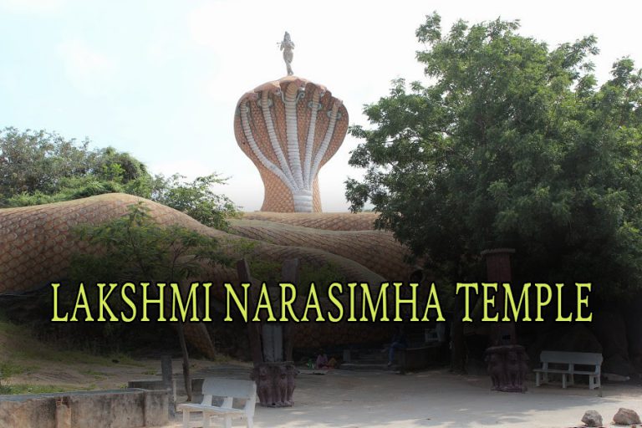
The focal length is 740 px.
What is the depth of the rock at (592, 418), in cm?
752.0
